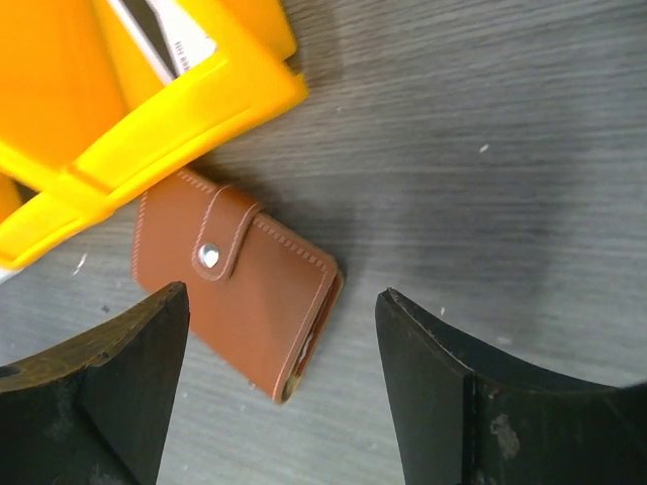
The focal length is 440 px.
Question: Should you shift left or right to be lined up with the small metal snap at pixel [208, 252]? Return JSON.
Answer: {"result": "left"}

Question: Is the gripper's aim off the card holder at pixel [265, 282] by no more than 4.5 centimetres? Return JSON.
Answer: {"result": true}

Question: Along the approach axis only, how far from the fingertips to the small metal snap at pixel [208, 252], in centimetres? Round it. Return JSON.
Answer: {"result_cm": 3}

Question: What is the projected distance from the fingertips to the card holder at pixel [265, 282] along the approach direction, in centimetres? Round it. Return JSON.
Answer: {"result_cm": 2}

